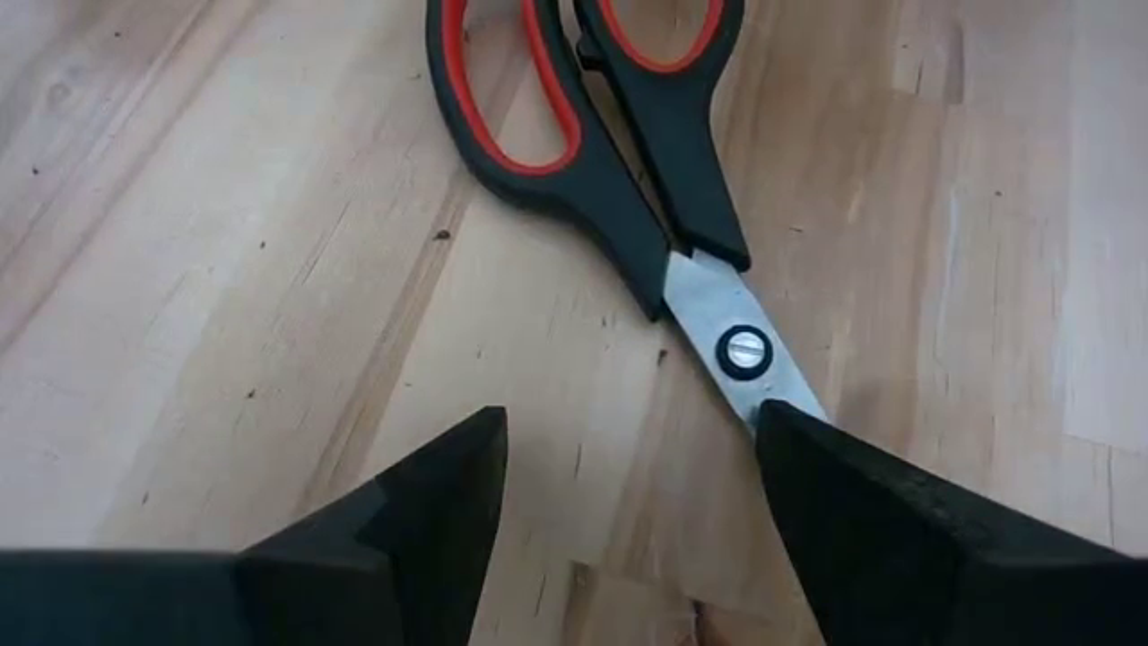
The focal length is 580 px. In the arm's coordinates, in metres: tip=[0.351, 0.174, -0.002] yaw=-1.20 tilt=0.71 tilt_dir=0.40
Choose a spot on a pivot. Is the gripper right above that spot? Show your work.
Pivot: at (745, 352)
Going straight down, the gripper lands at: (632, 428)
Error right in the picture: about 0.021 m
Error up in the picture: about 0.013 m
Picture right, in the arm's axes = (cos(yaw), sin(yaw)) = (cos(-1.20), sin(-1.20)) = (0.362, -0.932)
Picture up, in the arm's axes = (-sin(yaw), cos(yaw)) = (0.932, 0.362)
Move = error right * picture right + error up * picture up = 0.021 * (0.362, -0.932) + 0.013 * (0.932, 0.362) = (0.020, -0.015) m
Goal = tip + move = (0.351, 0.174) + (0.020, -0.015) = (0.371, 0.159) m
Distance to move = sqrt(0.020^2 + (-0.015)^2) = 0.025 m
Lined up (within 0.02 m)? 0.025 >= 0.02, so no
